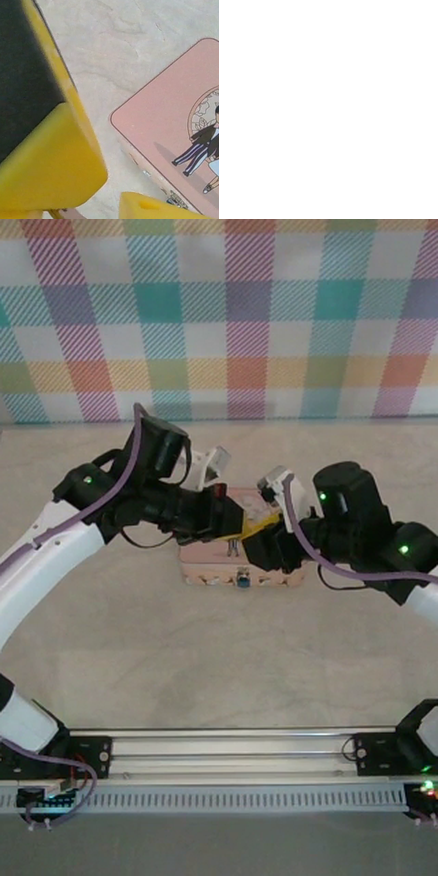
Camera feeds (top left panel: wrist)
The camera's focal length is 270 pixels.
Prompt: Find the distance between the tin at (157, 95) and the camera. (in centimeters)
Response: About 33.3 cm from the camera.

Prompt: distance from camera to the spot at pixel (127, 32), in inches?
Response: The camera is 20.1 in from the spot at pixel (127, 32).

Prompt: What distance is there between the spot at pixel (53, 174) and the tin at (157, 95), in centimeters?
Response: Best guess: 27.8 cm.

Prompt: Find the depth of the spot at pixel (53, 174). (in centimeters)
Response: I'd estimate 6.7 cm.

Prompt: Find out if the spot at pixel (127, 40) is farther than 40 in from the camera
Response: no

